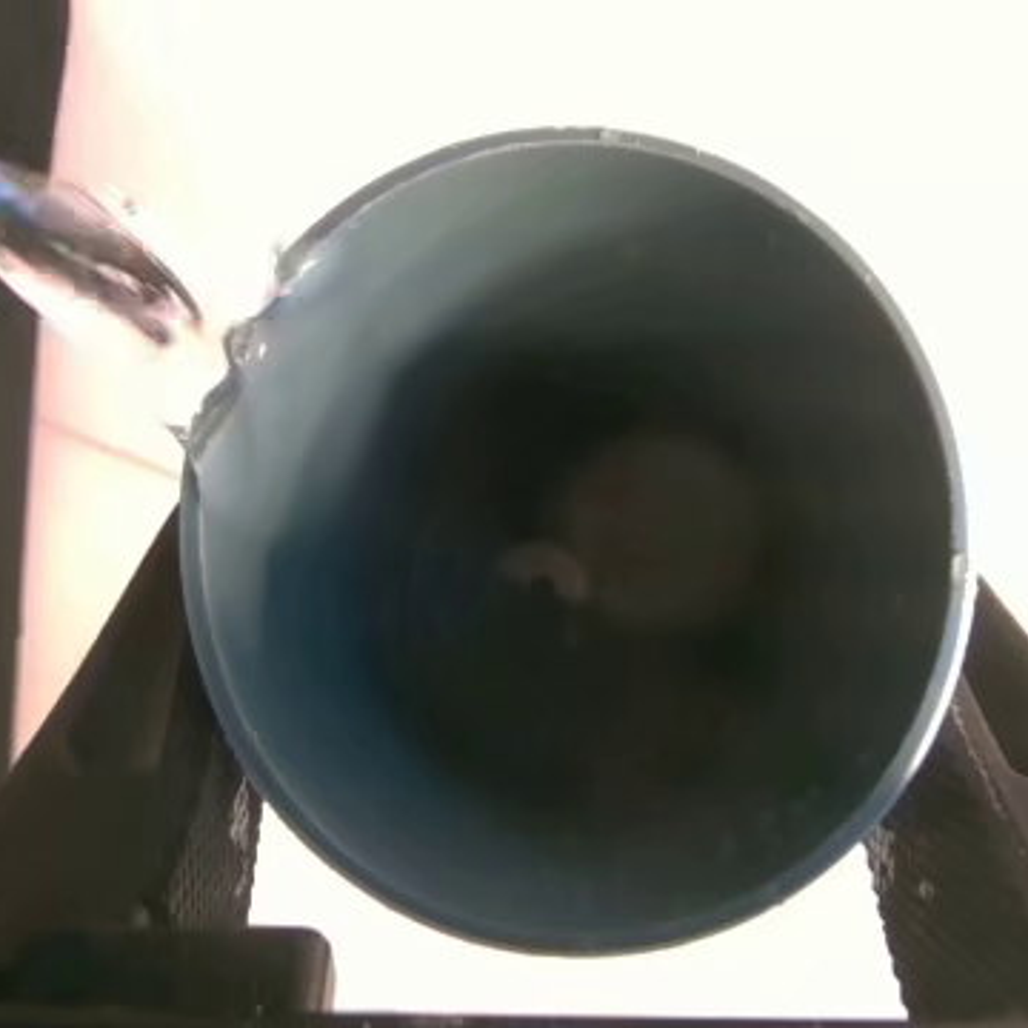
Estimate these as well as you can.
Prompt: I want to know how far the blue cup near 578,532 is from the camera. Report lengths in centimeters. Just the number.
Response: 14.3

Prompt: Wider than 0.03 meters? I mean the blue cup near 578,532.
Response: Yes

